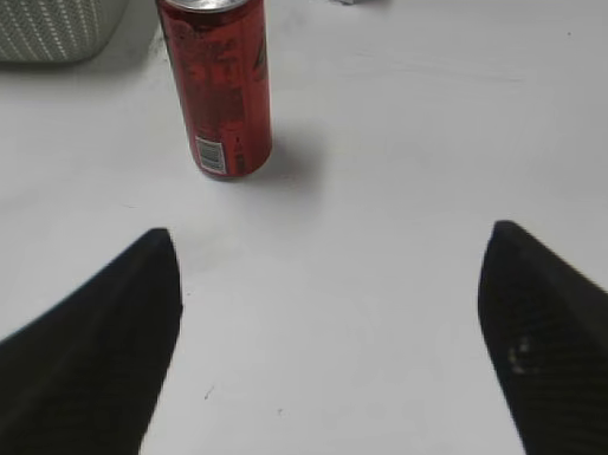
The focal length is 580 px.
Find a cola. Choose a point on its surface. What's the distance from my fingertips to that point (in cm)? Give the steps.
Where the fingertips would meet: at (334, 273), depth ≈ 12.1 cm
Cola: at (215, 65), depth ≈ 30.4 cm
Forward = object depth − fingertip depth = 30.4 − 12.1 = 18.3 cm
Right of the fingertips ≈ -6.4 cm
Down from the fingertips ≈ -7.1 cm
Straight-line distance = √(forward² + right² + down²) = √(18.3² + (-6.4)² + (-7.1)²) = 20.6 cm
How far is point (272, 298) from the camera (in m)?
0.334
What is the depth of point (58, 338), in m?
0.078
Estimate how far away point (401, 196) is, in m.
0.382
